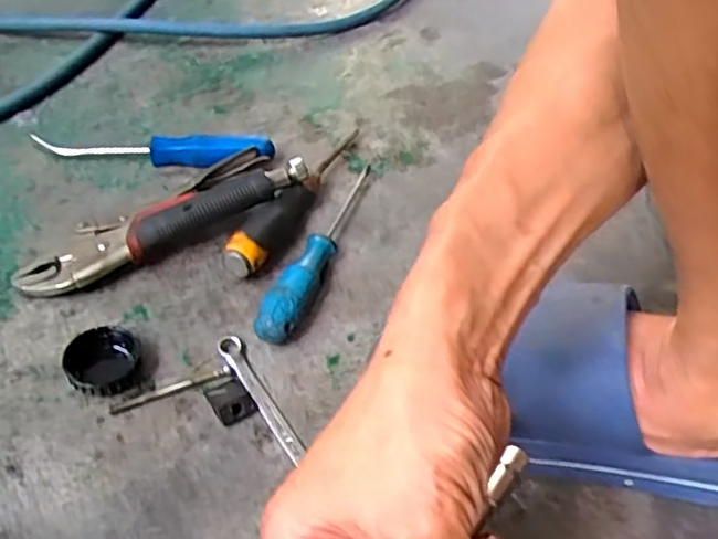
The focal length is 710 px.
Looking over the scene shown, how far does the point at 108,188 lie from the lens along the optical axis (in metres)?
0.567

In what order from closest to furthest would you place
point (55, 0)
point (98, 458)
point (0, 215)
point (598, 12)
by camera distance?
1. point (598, 12)
2. point (98, 458)
3. point (0, 215)
4. point (55, 0)

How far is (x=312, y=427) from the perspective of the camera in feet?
1.432

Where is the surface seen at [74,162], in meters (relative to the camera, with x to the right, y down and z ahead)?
(-0.231, -0.087, 0.581)

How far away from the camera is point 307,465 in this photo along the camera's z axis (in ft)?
0.821

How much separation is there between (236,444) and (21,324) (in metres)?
0.171

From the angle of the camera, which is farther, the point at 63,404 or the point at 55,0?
the point at 55,0

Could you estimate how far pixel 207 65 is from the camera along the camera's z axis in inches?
27.54

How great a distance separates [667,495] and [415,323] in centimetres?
24.8

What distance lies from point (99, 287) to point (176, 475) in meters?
0.155

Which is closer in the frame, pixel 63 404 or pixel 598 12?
pixel 598 12

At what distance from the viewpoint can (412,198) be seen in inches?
22.93

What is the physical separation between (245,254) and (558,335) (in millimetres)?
217

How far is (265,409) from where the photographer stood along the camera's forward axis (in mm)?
440

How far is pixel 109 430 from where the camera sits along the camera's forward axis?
42.6 centimetres

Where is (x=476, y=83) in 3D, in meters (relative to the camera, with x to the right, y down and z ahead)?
(0.119, -0.188, 0.722)

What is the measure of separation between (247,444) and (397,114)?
360 millimetres

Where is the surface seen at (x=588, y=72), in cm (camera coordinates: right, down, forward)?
(9.7, -8.4, 30.3)

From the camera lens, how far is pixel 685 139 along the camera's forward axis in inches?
9.11

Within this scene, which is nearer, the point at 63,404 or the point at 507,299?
the point at 507,299

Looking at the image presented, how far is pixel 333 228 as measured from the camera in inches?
21.70

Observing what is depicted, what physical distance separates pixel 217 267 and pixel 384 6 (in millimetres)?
433

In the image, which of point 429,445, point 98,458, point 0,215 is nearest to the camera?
point 429,445
